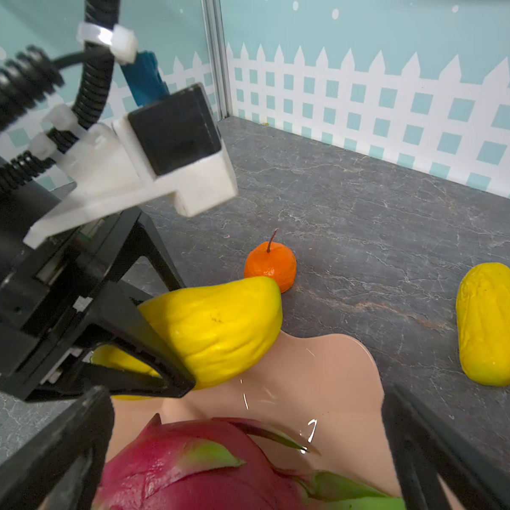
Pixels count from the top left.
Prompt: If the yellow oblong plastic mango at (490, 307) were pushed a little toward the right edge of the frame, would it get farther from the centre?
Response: yes

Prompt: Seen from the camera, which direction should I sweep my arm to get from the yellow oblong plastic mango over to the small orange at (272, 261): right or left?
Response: left

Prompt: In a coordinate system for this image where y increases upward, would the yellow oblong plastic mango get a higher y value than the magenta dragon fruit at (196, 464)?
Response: yes

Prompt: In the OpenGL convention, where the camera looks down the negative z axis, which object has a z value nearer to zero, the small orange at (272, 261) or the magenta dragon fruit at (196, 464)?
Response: the magenta dragon fruit

